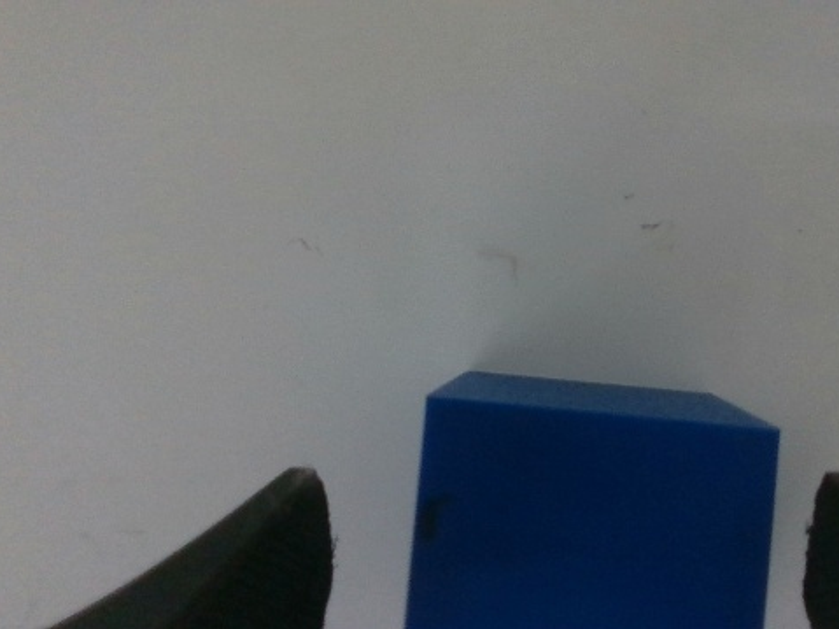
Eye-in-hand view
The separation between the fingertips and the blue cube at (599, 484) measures 1.1 centimeters.
